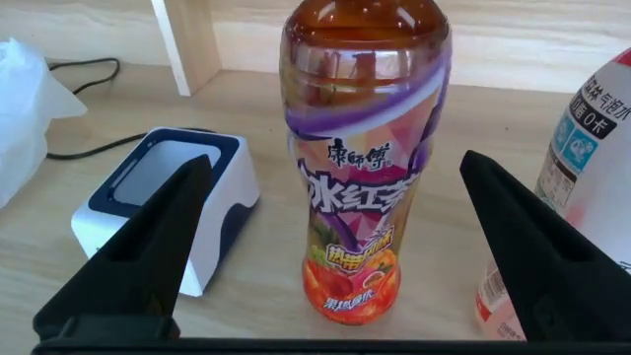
Seen from the camera, of the white barcode scanner near <225, 189> and the point at <541, 263> the further one is the white barcode scanner near <225, 189>.
The point at <500, 146> lies at roughly 299 mm from the camera.
Measured from the camera, the point at <238, 331> is 197 mm away.
Relative to the camera, the point at <485, 255> sits at a depth of 215 mm.
Between the point at <508, 274> and the point at <356, 294>, the one closer to the camera is the point at <508, 274>.
